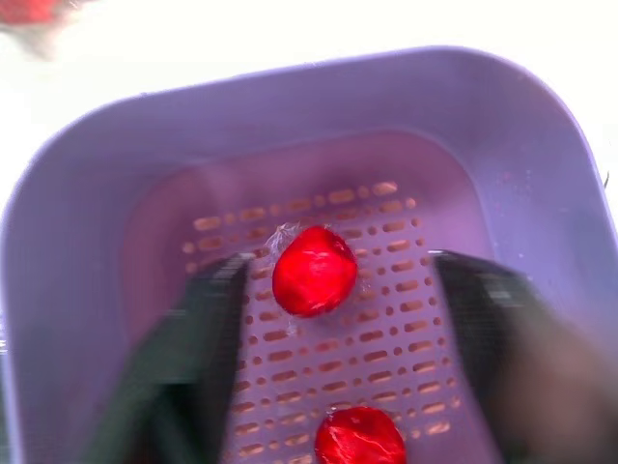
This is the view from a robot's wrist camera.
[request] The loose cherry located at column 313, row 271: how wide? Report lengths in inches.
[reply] Best guess: 1.2 inches.
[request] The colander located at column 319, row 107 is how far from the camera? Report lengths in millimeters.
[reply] 105 millimeters or so.
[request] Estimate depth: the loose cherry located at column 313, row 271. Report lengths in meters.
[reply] Estimated at 0.120 meters.
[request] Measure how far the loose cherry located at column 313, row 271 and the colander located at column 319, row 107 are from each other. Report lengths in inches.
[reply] Roughly 1.9 inches in a straight line.
